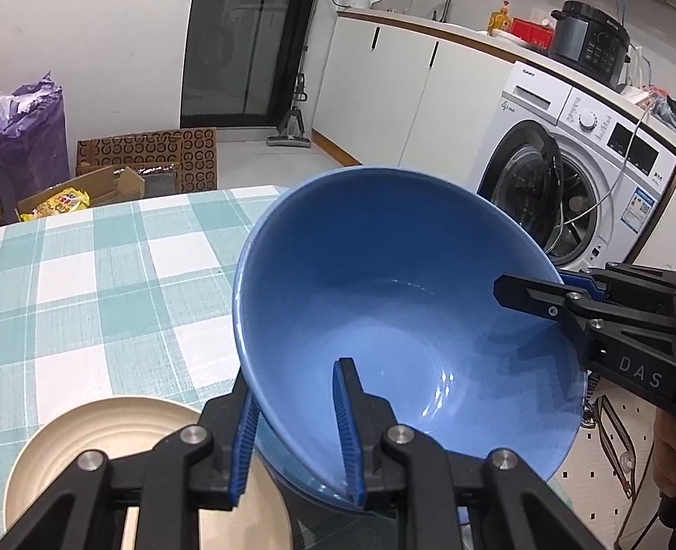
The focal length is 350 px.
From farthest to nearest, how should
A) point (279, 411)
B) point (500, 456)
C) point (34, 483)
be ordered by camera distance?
1. point (34, 483)
2. point (279, 411)
3. point (500, 456)

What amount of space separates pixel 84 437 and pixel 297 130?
2027 mm

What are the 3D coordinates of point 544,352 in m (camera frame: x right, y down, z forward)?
(0.114, 0.041, 0.163)

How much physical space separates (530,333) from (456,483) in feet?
0.442

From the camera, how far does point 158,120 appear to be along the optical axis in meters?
0.975

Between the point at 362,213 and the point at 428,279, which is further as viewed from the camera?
the point at 428,279

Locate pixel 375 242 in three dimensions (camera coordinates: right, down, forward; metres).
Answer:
(0.022, -0.019, 0.199)

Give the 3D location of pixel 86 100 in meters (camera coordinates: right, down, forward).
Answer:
(-0.769, -0.560, 0.769)

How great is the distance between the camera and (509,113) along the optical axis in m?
0.932

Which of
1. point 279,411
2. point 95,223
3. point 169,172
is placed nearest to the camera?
point 279,411

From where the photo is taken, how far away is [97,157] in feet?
2.840

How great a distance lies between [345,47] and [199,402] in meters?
1.929

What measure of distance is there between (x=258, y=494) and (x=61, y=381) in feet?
0.668

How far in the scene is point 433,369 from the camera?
19.5 centimetres

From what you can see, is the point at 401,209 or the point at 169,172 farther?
the point at 169,172

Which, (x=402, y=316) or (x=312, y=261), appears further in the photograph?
(x=402, y=316)

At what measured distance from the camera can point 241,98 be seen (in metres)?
1.721

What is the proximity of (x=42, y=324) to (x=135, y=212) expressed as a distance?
226mm

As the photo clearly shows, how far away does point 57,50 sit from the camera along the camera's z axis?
23.70 inches

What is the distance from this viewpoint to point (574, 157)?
0.806m

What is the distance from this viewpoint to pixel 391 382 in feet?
0.613

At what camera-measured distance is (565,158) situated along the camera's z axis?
0.831 meters

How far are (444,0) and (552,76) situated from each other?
1192 mm
